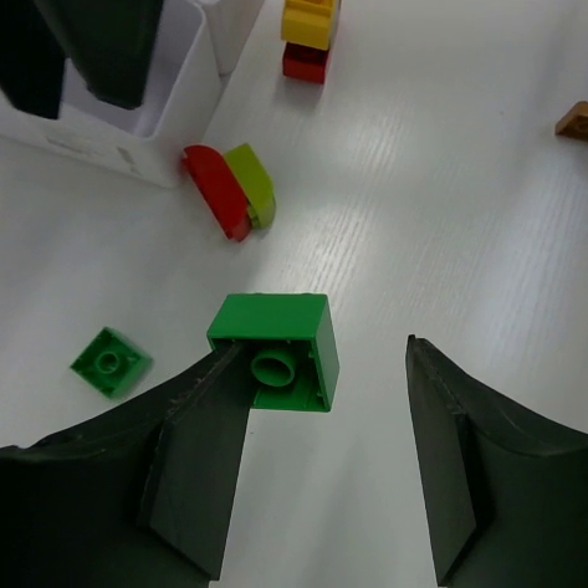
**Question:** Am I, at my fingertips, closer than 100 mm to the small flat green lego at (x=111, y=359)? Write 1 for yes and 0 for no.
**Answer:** 0

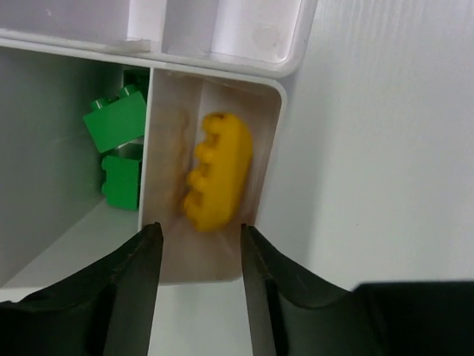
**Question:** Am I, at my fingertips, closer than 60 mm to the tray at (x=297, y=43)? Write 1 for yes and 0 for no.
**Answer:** 0

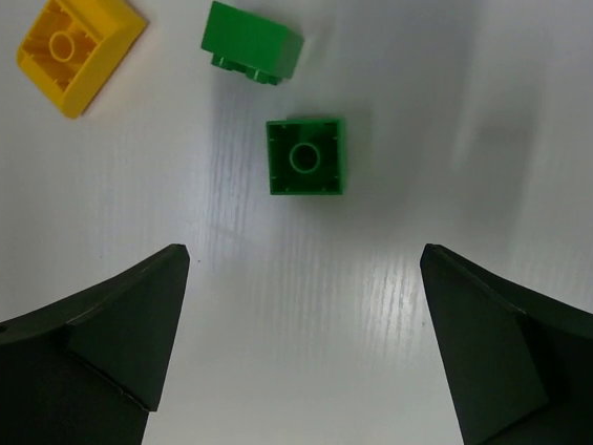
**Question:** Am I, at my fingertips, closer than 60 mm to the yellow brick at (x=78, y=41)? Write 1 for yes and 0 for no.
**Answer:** 0

